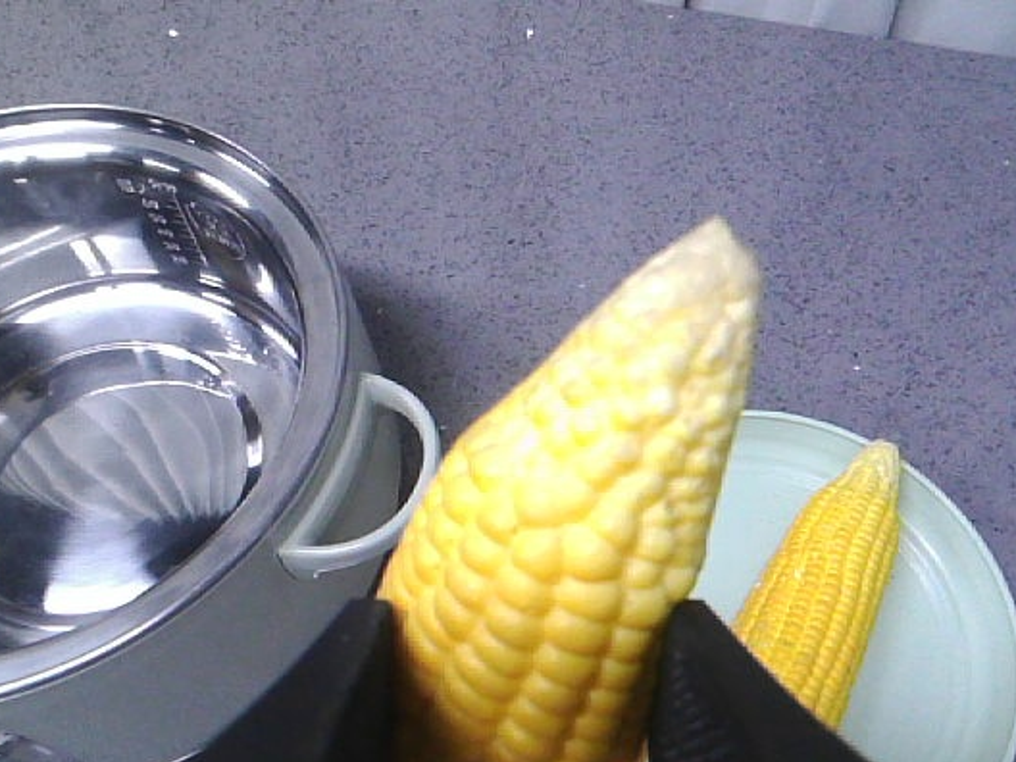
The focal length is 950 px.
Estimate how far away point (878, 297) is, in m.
0.491
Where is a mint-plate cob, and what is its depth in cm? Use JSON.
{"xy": [822, 580], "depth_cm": 36.9}
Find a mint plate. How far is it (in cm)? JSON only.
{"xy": [943, 657], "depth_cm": 38.6}
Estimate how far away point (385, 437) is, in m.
0.357
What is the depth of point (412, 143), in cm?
56.4
